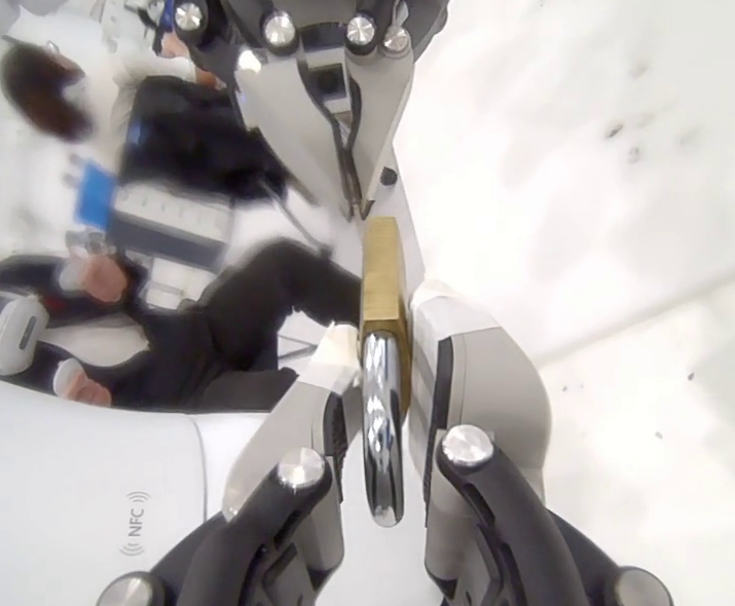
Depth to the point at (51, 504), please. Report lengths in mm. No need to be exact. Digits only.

275

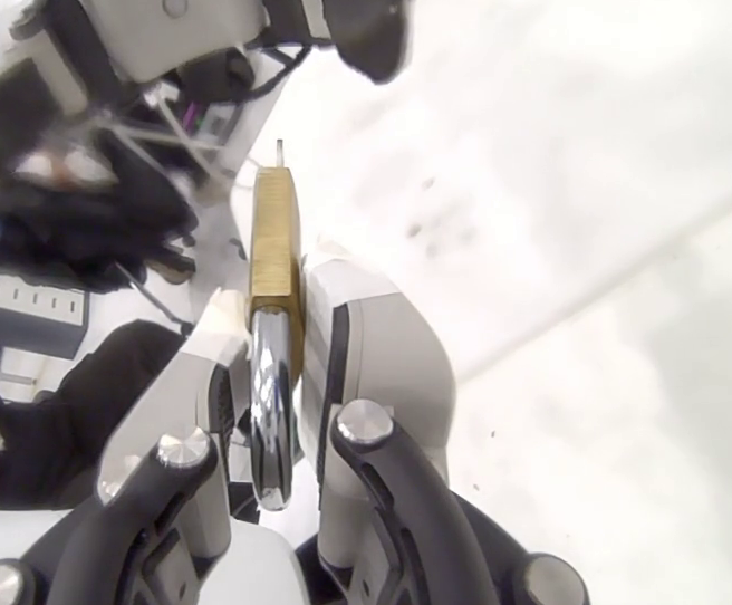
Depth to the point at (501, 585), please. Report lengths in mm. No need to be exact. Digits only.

75

